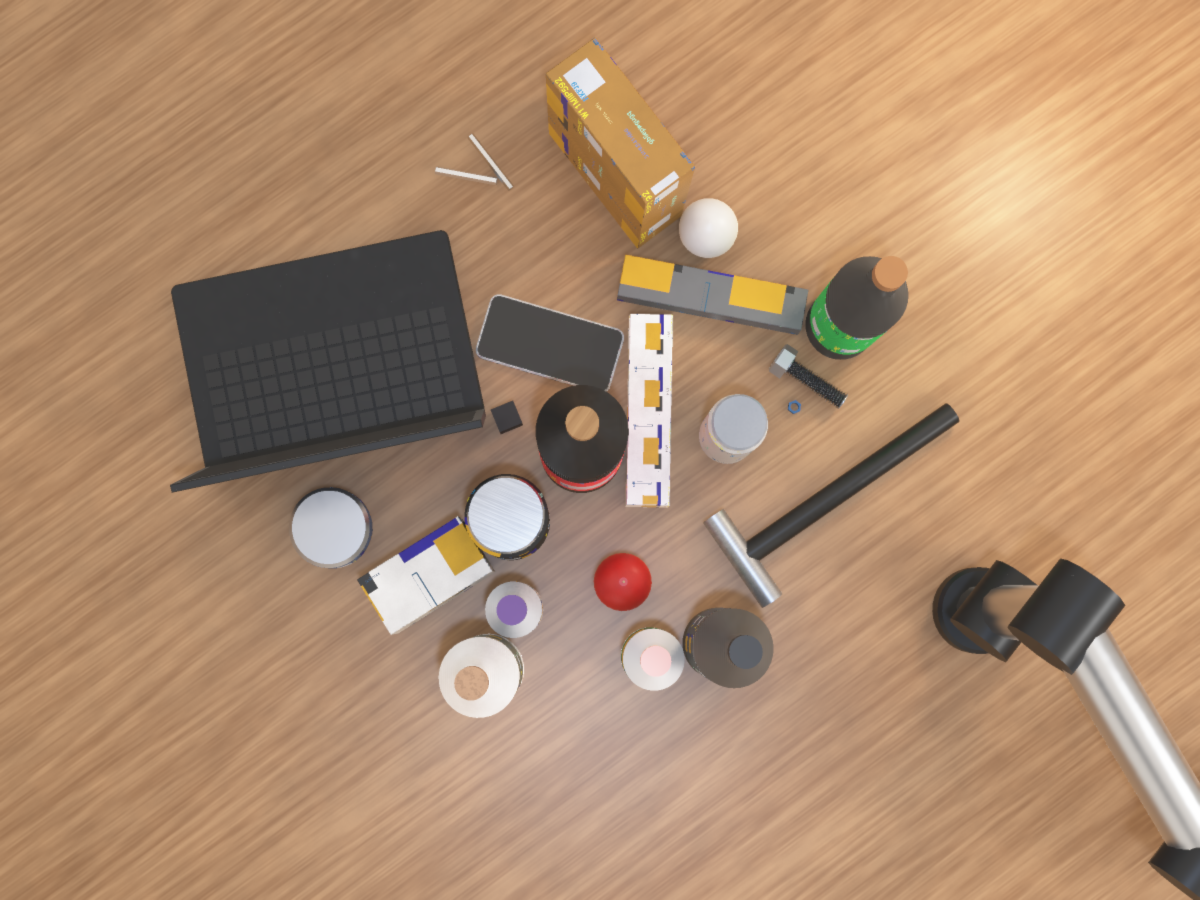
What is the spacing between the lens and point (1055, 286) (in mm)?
1858

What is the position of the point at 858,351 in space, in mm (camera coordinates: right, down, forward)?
(272, -104, 1797)

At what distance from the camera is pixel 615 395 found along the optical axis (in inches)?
72.49

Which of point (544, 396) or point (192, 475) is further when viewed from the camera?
point (544, 396)

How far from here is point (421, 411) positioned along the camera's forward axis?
1.82 meters

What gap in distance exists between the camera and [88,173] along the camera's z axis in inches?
73.00

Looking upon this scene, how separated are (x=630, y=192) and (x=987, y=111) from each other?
460mm

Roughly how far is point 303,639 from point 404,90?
1.987 feet

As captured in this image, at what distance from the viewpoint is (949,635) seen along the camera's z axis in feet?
5.87

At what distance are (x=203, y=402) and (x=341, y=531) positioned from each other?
8.15 inches

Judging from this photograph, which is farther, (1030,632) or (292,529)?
(292,529)

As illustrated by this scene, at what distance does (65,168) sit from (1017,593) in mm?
1097

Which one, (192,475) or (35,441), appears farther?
(35,441)

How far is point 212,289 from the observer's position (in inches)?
72.16

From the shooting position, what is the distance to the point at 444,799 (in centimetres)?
180.1

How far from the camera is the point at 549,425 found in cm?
157.8

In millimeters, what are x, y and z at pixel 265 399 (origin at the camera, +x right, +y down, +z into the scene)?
(-357, -54, 1823)

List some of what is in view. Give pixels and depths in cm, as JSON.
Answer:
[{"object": "bolt", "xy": [805, 376], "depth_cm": 182.3}, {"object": "bottle", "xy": [514, 609], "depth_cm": 167.8}]
